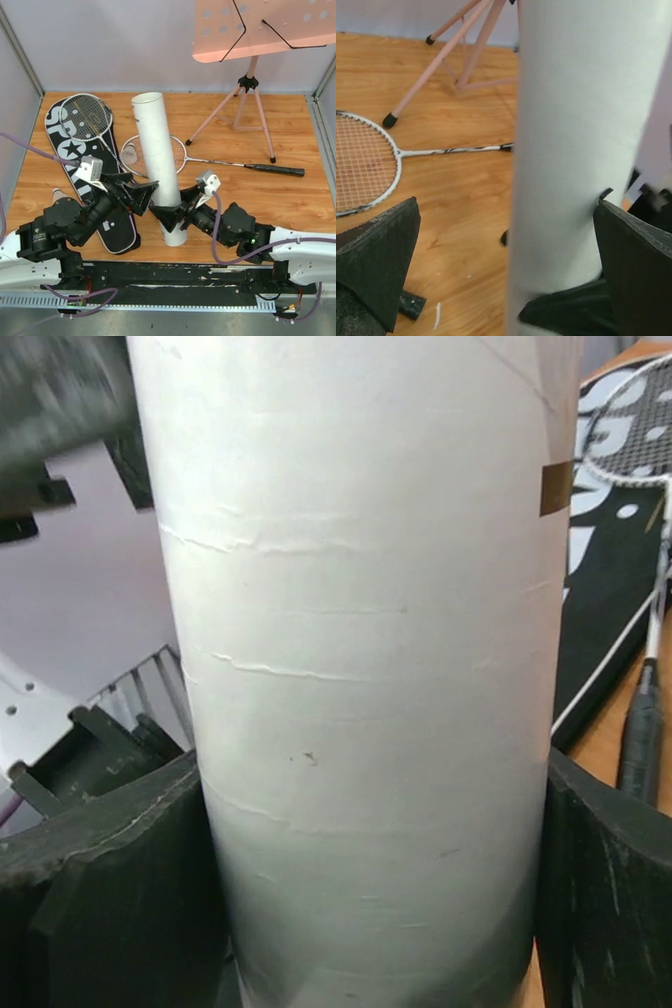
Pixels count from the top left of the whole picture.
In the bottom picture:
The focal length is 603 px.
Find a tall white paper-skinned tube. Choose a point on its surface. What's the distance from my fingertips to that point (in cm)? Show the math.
Where the fingertips would meet: at (386, 741), depth ≈ 14.9 cm
Tall white paper-skinned tube: at (354, 686), depth ≈ 7.4 cm
Ahead = object depth - fingertip depth = 7.4 - 14.9 = -7.5 cm
Right of the fingertips ≈ -0.1 cm
Down from the fingertips ≈ -1.6 cm
Distance = √(ahead² + right² + down²) = √((-7.5)² + (-0.1)² + (-1.6)²) = 7.7 cm
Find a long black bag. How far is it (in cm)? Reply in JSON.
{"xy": [615, 574], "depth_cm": 48.6}
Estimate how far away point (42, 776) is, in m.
0.360
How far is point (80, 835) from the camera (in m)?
0.081
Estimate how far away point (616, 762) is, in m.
0.389
